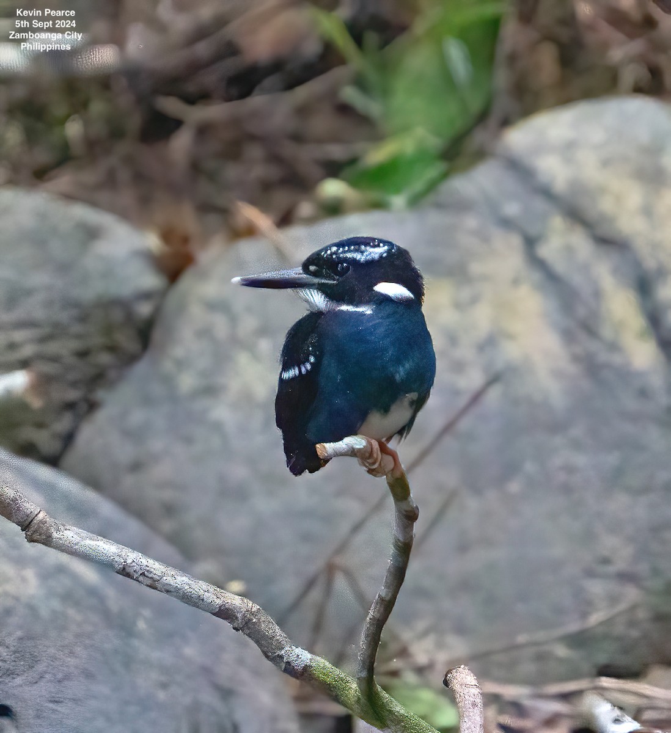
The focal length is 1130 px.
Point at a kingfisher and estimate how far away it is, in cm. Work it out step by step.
Location: (351, 349)
Edge pixels: (318, 470), (371, 237)
Apparent span = √((371 − 318)² + (470 − 237)²) = 239 px
Actual span ≈ 9.0 cm
Depth = focal length × actual span ÷ apparent span = 1130 × 9.0 ÷ 239 = 42.6 cm
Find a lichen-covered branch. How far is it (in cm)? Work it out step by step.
Location: (400, 543)
Edge pixels: (374, 692), (381, 444)
Apparent span = √((381 − 374)² + (692 − 444)²) = 248 px
Actual span ≈ 9.4 cm
Depth = focal length × actual span ÷ apparent span = 1130 × 9.4 ÷ 248 = 42.8 cm
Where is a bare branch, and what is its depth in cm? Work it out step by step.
Location: (382, 495)
Edge pixels: (279, 620), (499, 372)
Apparent span = √((499 − 279)² + (620 − 372)²) = 332 px
Actual span ≈ 15.1 cm
Depth = focal length × actual span ÷ apparent span = 1130 × 15.1 ÷ 332 = 51.4 cm
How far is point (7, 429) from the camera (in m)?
0.469
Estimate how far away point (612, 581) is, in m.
0.535
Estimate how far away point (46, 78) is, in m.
0.529
